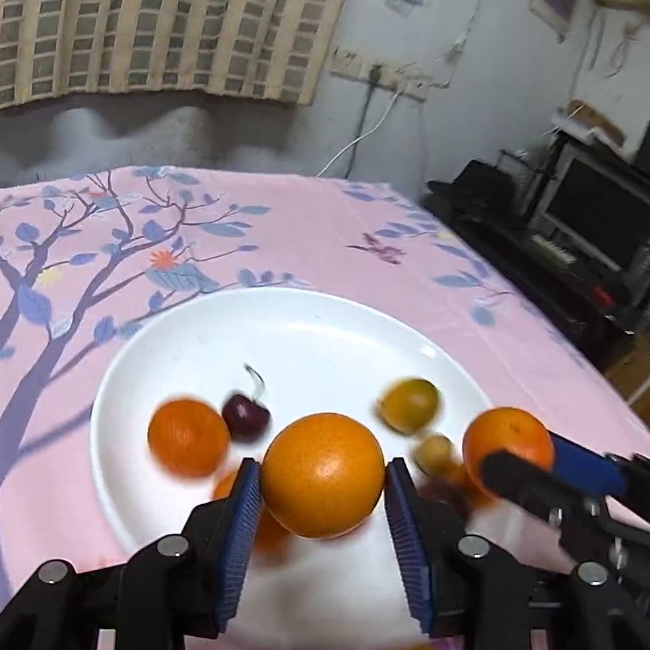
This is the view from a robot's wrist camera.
* **farther of the white plate and the smaller orange near (189, 437):** the white plate
* **the smaller orange near (189, 437) width:** 42 mm
* **which nearer the large orange near (321, 467) vs the dark cherry near (248, 420):** the large orange
